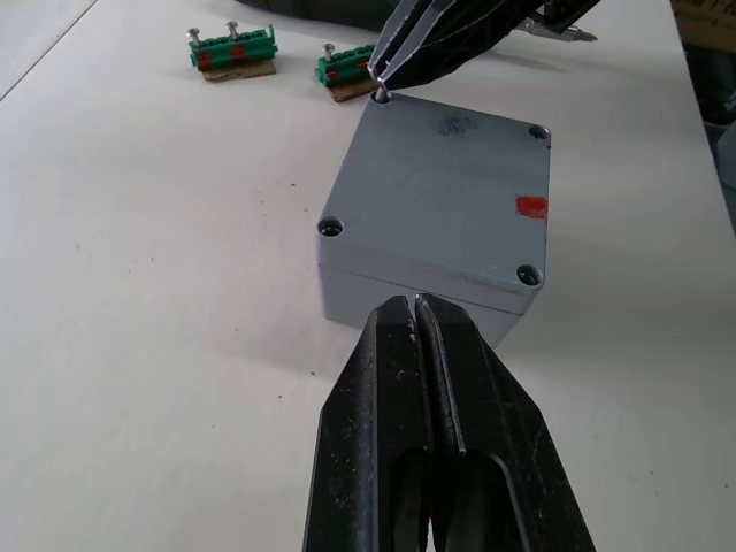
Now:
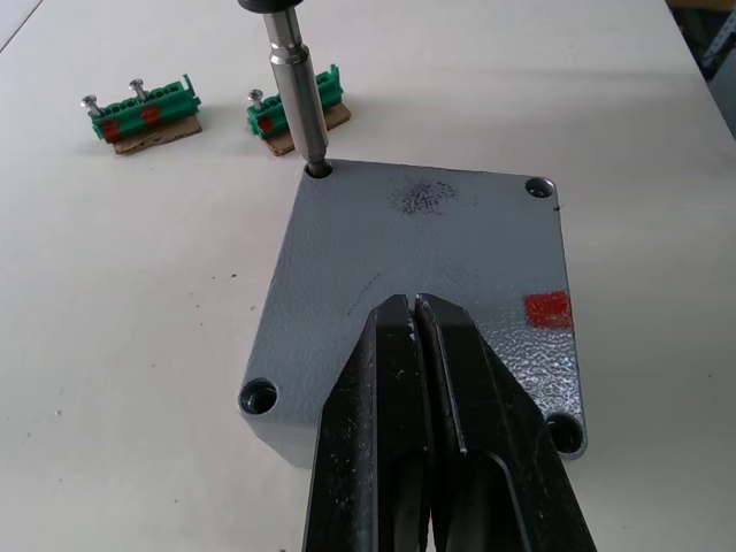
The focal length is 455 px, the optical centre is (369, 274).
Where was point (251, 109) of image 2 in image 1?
[321, 60]
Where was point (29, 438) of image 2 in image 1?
[129, 272]
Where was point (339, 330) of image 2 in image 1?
[386, 196]
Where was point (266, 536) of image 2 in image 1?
[299, 361]
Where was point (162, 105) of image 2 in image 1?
[248, 46]
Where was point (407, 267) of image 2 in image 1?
[436, 170]
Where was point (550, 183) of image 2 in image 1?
[546, 130]
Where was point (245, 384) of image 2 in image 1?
[321, 220]
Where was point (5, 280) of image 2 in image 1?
[113, 161]
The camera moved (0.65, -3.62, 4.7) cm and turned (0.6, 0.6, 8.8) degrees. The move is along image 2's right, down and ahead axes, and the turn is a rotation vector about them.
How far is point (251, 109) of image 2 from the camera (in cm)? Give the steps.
Match in image 1: (321, 60)
Lens distortion: small
Corrected for the turn = (321, 60) rotated by (-0.6, -0.6, -8.8) degrees = (285, 76)
Shift in x = 285 - 251 = 34 px
Pixels from centre = 285 - 369 = -84 px
Depth = (focal length * move right - pixels from centre * move ahead) / shift = (455 * 0.65 - (-84) * 4.7) / 34 = (295.75 - (-394.8)) / 34 = 690.55 / 34 = 20.3 cm
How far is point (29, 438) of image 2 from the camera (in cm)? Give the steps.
Match in image 1: (129, 272)
Lens distortion: small
Corrected for the turn = (129, 272) rotated by (-0.6, -0.6, -8.8) degrees = (126, 314)
Shift in y = 314 - 438 = -124 px
Pixels from centre = 314 - 274 = 40 px
Depth = (focal length * move down - pixels from centre * move ahead) / shift = (455 * (-3.62) - 40 * 4.7) / (-124) = (-1647.1 - 188) / (-124) = -1835.1 / (-124) = 14.8 cm
